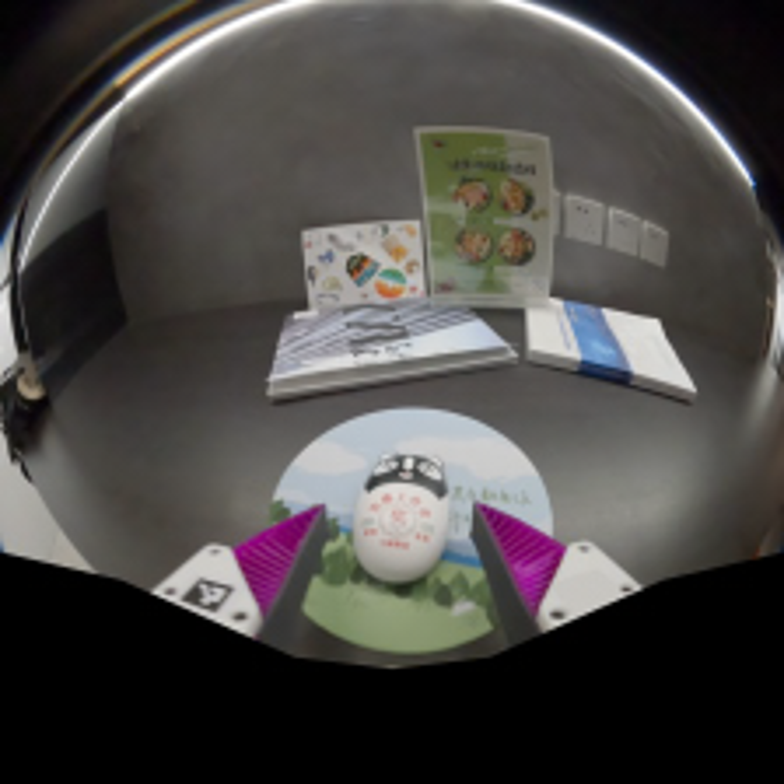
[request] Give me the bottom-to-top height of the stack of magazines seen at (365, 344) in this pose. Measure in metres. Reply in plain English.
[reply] It stands 0.025 meters high.
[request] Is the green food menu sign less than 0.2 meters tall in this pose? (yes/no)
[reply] No
